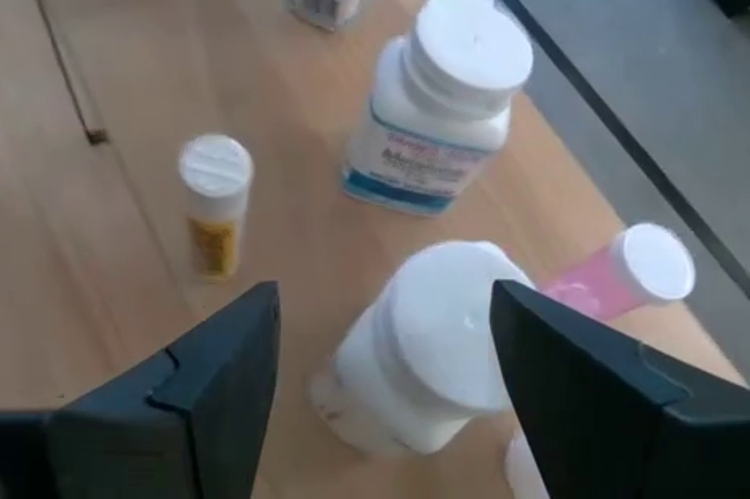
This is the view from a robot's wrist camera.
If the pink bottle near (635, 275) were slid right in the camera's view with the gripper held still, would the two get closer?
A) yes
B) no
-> B)
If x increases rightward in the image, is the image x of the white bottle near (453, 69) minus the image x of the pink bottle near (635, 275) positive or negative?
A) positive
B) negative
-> B)
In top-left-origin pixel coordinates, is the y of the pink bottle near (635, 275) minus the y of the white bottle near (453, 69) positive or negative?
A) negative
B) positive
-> B)
